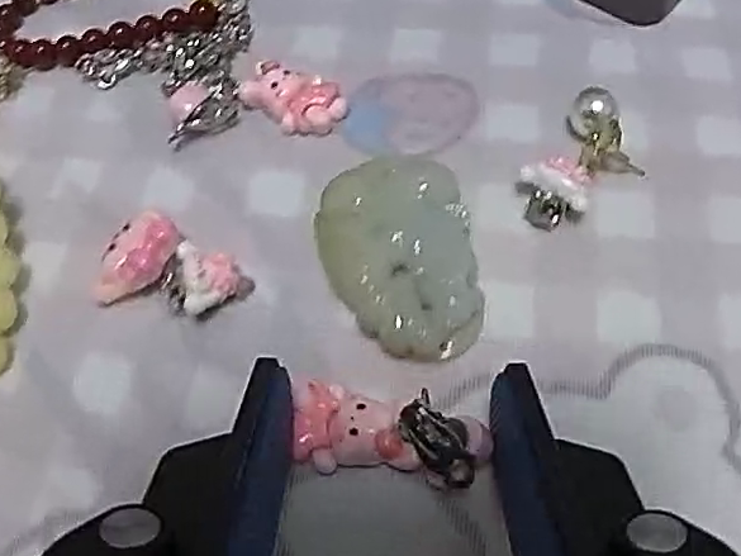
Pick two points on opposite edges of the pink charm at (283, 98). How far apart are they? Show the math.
Physical size ≈ 2.5 cm
Edges: (244, 85), (343, 119)
Apparent size = √((343 − 244)² + (119 − 85)²) = 105 px
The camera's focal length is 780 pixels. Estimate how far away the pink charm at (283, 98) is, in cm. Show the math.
Distance = focal length × physical size ÷ apparent size = 780 × 2.5 ÷ 105 = 18.6 cm
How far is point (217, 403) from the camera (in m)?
0.135
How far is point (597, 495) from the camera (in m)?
0.085
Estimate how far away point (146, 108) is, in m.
0.184
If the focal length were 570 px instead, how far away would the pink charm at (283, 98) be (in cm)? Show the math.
Distance = focal length × physical size ÷ apparent size = 570 × 2.5 ÷ 105 = 13.6 cm
